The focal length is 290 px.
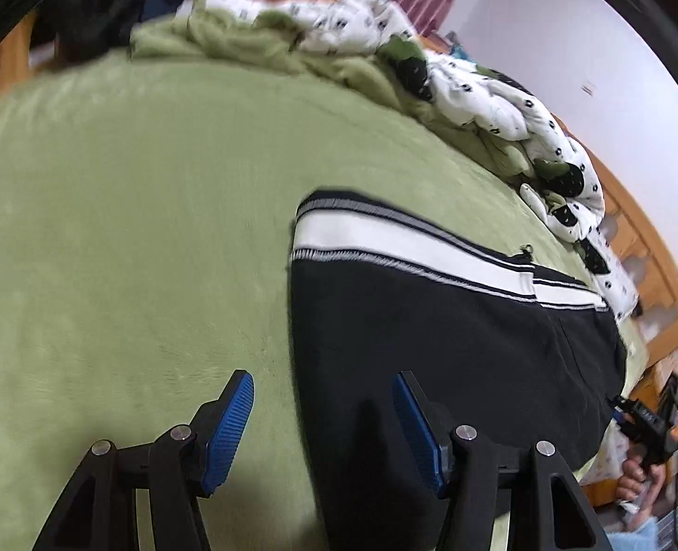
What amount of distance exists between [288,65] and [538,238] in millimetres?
686

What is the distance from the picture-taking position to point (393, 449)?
12.6cm

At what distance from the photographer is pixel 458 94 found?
553 millimetres

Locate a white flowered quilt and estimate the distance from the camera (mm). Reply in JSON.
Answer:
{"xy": [491, 99], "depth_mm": 552}

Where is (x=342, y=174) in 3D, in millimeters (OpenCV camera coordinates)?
(5, -111, 302)

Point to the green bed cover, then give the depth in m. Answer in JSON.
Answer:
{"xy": [117, 235], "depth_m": 0.147}

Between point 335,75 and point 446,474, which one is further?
point 335,75

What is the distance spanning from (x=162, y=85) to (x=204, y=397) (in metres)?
0.473

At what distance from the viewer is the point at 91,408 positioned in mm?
84

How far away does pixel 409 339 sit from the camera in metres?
0.173

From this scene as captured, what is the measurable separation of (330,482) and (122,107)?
17.72 inches

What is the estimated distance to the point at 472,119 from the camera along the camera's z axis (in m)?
0.594

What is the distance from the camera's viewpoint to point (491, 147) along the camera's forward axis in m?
0.665

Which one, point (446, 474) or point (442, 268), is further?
point (442, 268)

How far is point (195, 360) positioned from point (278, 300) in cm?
6.1

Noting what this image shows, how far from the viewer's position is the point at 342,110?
18.35 inches

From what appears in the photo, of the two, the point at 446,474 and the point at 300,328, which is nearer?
the point at 446,474

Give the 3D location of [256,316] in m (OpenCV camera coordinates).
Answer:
(-0.046, 0.022, 0.155)

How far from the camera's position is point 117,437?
0.084m
